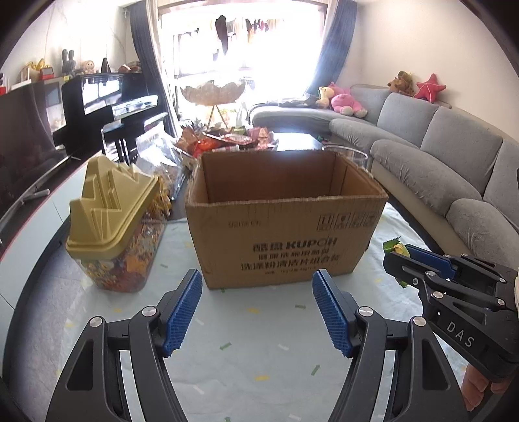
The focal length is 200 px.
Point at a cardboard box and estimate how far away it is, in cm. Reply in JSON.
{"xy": [285, 234], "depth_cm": 21.4}
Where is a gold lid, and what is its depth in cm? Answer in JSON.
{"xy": [113, 234], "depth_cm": 21.4}
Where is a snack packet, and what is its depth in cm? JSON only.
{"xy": [394, 248], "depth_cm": 13.8}
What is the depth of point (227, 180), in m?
0.323
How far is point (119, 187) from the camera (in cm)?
24.7
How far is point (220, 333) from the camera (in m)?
0.223
